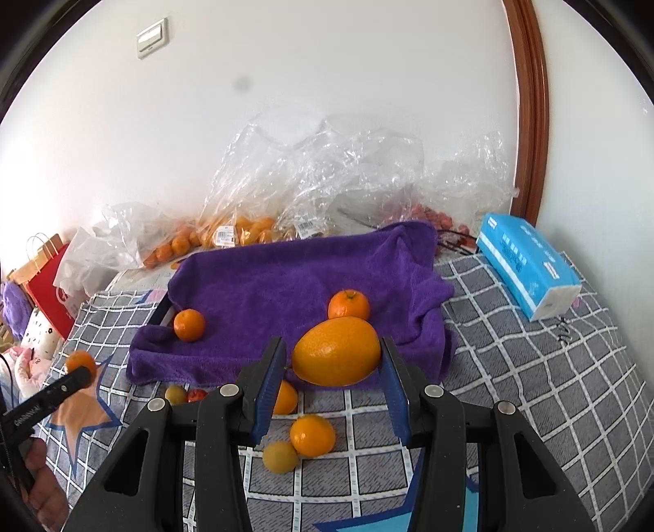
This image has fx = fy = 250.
**Question:** camera to the point at <235, 102> distance pls
No need to be exact.
**Answer:** The camera's distance to the point at <235, 102> comes out to 15 inches.

**Question:** What is the depth value of the smooth orange located at <336, 352>? No need to be exact.
**Answer:** The smooth orange located at <336, 352> has a depth from the camera of 4 inches.

**Question:** Need to know if the point at <189, 367> is further from the camera than the point at <372, 260>. Answer yes or no.
**Answer:** No

**Question:** Can you tell how far the purple towel located at <286, 282> is from the camera? No need to be exact.
**Answer:** The camera is separated from the purple towel located at <286, 282> by 13 inches.

**Question:** What is the depth value of the point at <507, 112>? No need to be exact.
**Answer:** The camera is separated from the point at <507, 112> by 14 inches.

**Question:** how far between the smooth orange located at <336, 352> and the purple towel located at <286, 282>
No need to be exact.
**Answer:** Measured in 3D, the distance from the smooth orange located at <336, 352> to the purple towel located at <286, 282> is 10 inches.

